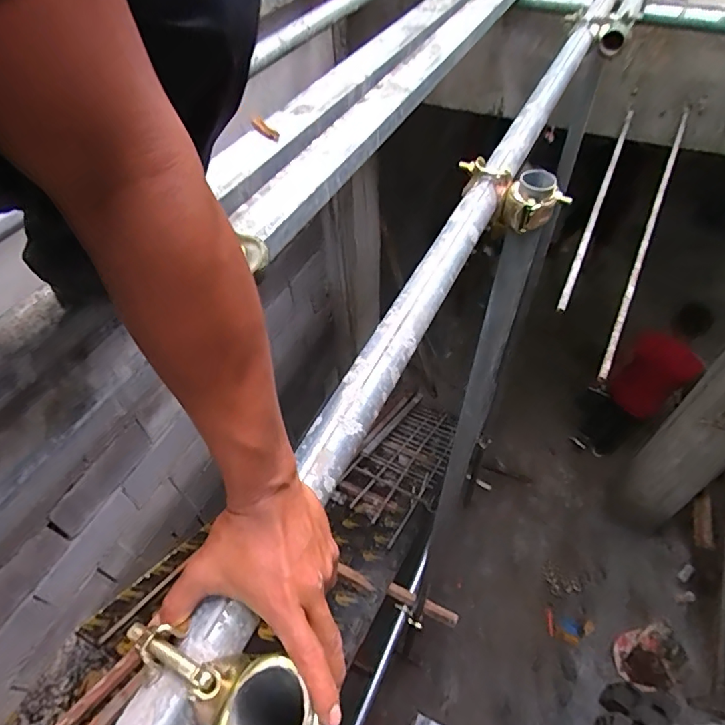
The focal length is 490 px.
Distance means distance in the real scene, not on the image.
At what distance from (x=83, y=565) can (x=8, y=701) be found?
0.533m

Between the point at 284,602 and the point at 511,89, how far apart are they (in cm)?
265.0

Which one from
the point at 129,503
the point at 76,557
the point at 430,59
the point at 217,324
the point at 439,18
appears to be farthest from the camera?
the point at 129,503

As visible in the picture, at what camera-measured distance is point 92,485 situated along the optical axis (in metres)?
1.883

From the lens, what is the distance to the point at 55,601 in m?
1.884

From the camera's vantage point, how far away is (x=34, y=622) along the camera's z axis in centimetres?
181.0

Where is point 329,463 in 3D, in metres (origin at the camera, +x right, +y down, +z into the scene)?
(-0.028, 0.086, 0.416)

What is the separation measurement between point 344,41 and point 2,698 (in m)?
3.217

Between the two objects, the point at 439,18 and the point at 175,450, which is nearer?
the point at 439,18

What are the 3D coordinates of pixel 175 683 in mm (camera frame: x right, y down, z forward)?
(-121, 207, 315)

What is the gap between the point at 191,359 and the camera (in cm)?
27.2

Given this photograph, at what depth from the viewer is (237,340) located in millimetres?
275

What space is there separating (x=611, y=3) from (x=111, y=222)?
2235 millimetres

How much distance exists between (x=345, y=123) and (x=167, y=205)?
787mm

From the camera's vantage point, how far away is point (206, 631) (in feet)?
1.096

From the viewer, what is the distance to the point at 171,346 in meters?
0.267

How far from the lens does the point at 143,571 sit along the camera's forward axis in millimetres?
2388

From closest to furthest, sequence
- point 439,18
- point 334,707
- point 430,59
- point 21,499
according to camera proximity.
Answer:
point 334,707, point 21,499, point 430,59, point 439,18

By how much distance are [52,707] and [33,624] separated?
1.278 ft

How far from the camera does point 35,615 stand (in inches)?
71.19

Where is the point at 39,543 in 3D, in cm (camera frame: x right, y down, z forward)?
(-113.3, 63.3, 171.1)

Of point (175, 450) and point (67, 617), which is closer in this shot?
point (67, 617)

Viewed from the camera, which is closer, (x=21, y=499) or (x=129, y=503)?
(x=21, y=499)
